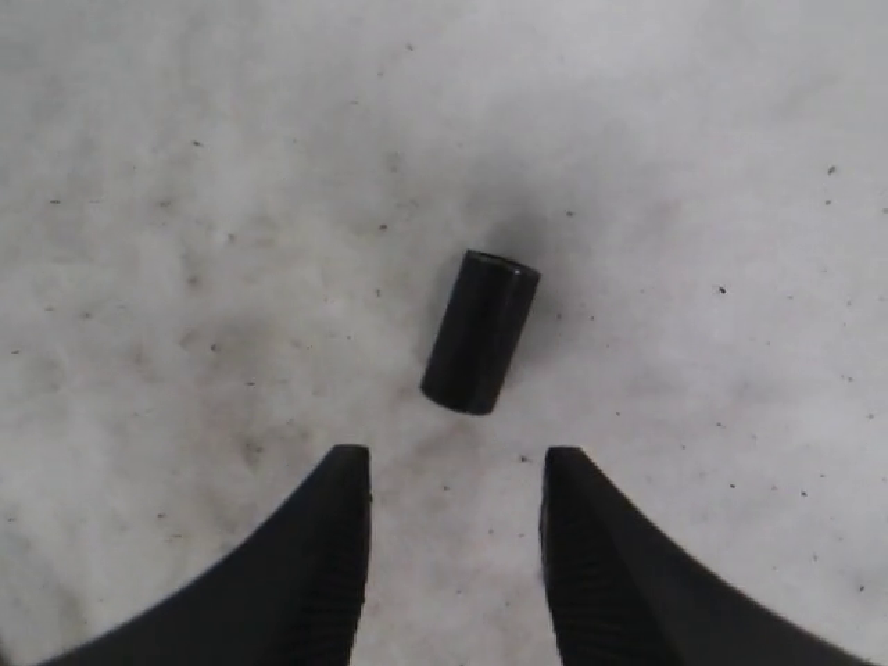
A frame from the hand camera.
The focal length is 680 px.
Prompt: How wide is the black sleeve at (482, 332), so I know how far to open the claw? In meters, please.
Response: 0.017 m.

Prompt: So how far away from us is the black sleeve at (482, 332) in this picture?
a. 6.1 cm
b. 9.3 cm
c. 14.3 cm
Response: c. 14.3 cm

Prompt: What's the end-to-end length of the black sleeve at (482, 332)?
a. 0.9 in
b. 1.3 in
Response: b. 1.3 in

